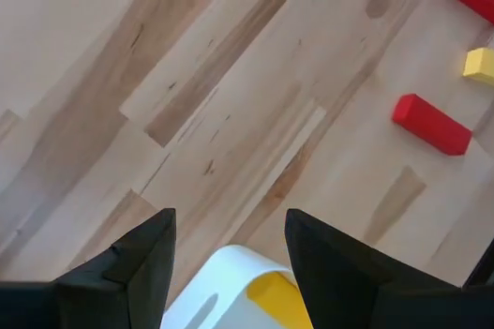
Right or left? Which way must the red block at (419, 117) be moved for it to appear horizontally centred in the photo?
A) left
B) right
A
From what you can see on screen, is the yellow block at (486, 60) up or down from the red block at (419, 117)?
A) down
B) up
B
